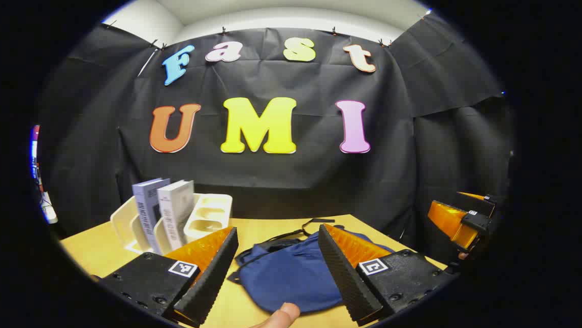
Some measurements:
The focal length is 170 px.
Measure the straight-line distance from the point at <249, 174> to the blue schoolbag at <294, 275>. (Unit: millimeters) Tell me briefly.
Roughly 503 millimeters in a straight line.
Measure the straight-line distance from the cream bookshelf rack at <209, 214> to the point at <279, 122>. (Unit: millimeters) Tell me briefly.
Roughly 516 millimeters in a straight line.
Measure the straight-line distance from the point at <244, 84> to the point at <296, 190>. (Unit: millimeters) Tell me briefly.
Roughly 630 millimeters in a straight line.
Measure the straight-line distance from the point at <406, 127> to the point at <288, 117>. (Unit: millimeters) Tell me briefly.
Roughly 665 millimeters in a straight line.
